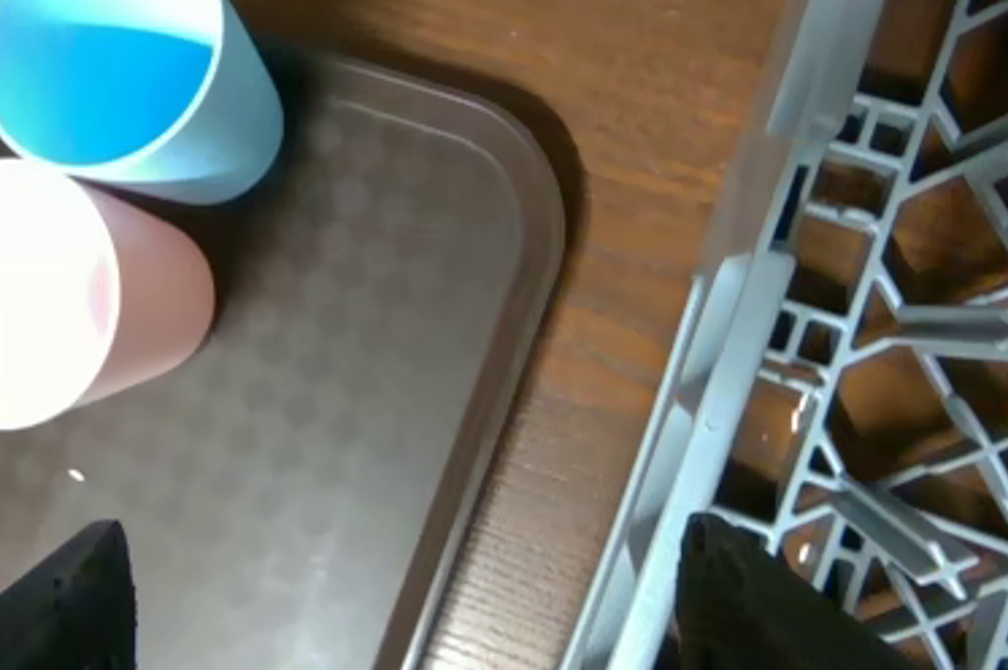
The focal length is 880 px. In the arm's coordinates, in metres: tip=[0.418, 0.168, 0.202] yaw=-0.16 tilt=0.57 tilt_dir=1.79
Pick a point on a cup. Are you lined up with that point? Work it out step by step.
Cup: pixel (125, 82)
Where the gripper would land: (557, 430)
Gap right in the picture ≈ -0.145 m
Gap up in the picture ≈ 0.119 m
Picture right, in the arm's axes = (cos(yaw), sin(yaw)) = (cos(-0.16), sin(-0.16)) = (0.987, -0.159)
Picture up, in the arm's axes = (-sin(yaw), cos(yaw)) = (0.159, 0.987)
Move = gap right * picture right + gap up * picture up = -0.145 * (0.987, -0.159) + 0.119 * (0.159, 0.987) = (-0.124, 0.141) m
New position = tip + move = (0.418, 0.168) + (-0.124, 0.141) = (0.294, 0.309) m
Distance to move = sqrt((-0.124)^2 + 0.141^2) = 0.188 m
Lined up (within 0.02 m)? 0.188 >= 0.02, so no
